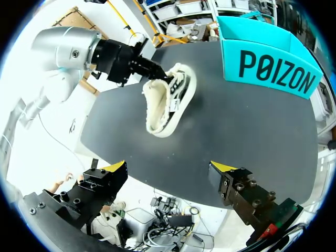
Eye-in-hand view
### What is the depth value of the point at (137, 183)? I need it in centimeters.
Roughly 105.4 centimeters from the viewpoint.

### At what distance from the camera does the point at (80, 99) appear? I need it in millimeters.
Approximately 1077 millimeters.

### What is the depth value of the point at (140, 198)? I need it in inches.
Roughly 38.2 inches.

